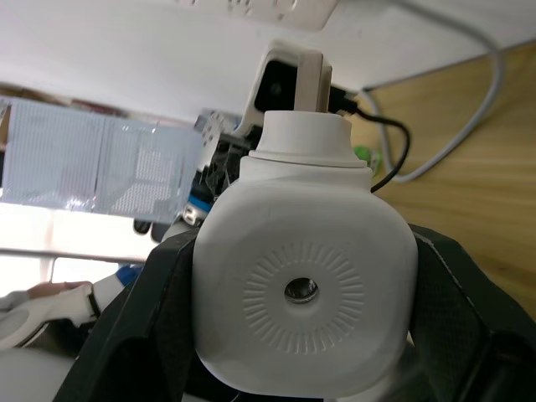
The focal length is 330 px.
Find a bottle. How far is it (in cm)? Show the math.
Position in the image: (306, 260)
Edges: (195, 248), (416, 260)
Apparent size = √((416 - 195)² + (260 - 248)²) = 221 px
Actual size ≈ 5.4 cm
Depth = focal length × actual size / apparent size = 330 × 5.4 / 221 = 8.1 cm
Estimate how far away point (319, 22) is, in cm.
24.8
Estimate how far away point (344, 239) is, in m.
0.078
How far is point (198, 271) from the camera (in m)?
0.079
